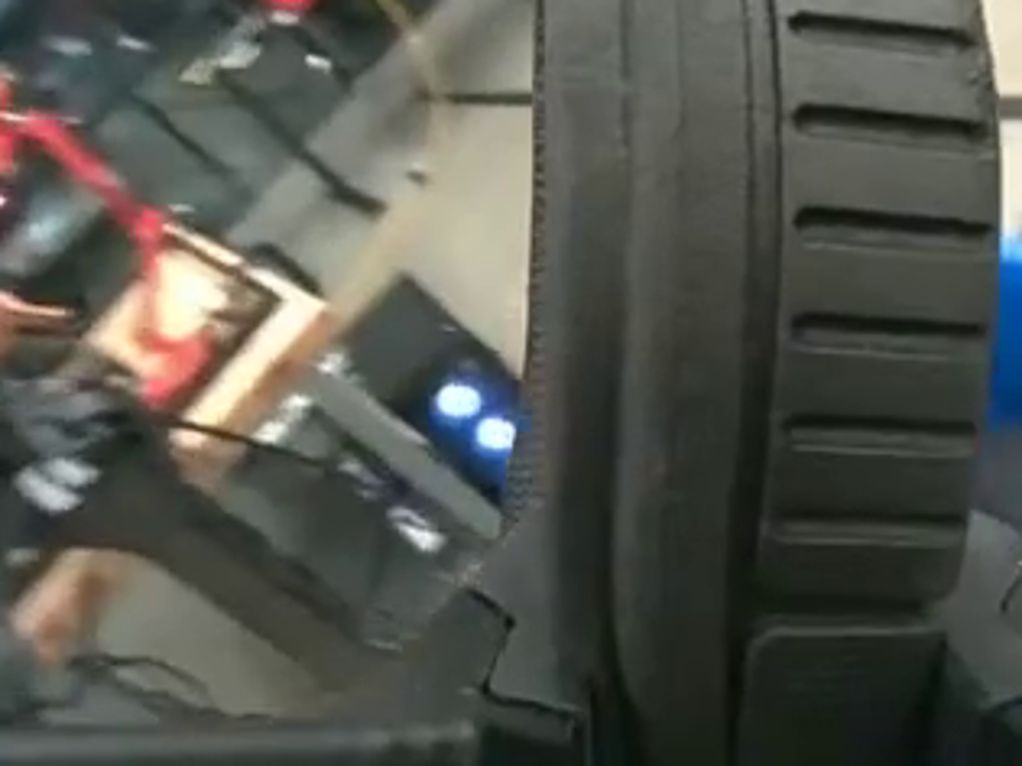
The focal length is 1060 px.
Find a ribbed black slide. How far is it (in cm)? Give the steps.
Position in the image: (760, 316)
Edges: (531, 349), (988, 365)
Size in pixels = √((988 − 531)² + (365 − 349)²) = 457 px
Physical size ≈ 3.0 cm
Depth = focal length × physical size ÷ size in pixels = 1060 × 3.0 ÷ 457 = 7.0 cm
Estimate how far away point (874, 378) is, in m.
0.067
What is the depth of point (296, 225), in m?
4.526
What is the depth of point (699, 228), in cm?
6.5
